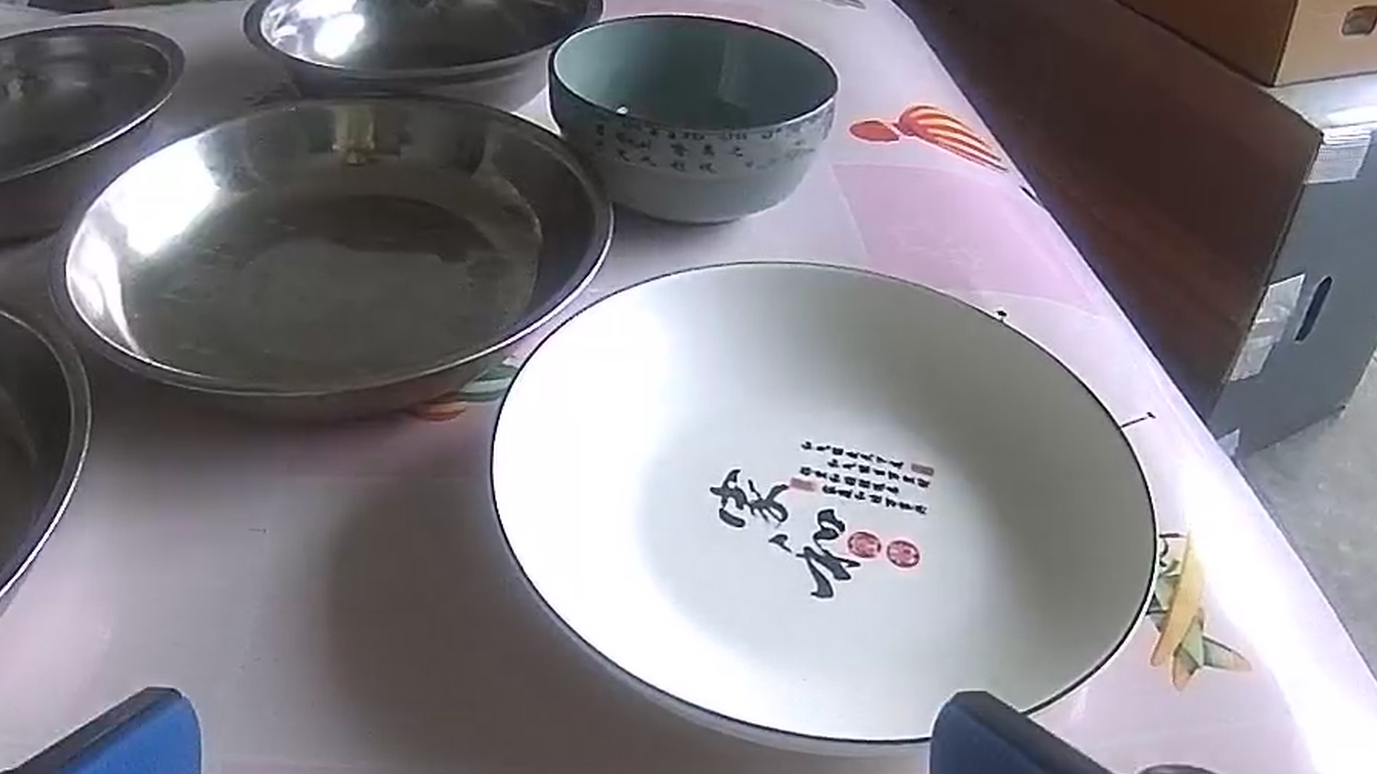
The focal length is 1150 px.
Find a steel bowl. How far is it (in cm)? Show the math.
Pixel: (312, 256)
Endpoints: (56, 276), (609, 241)
Size in the image = √((609 − 56)² + (276 − 241)²) = 554 px
Actual size ≈ 19.2 cm
Depth = focal length × actual size ÷ size in the image = 1150 × 19.2 ÷ 554 = 39.9 cm
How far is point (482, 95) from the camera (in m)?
0.491
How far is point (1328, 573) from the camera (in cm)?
97.0
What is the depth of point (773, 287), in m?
0.374
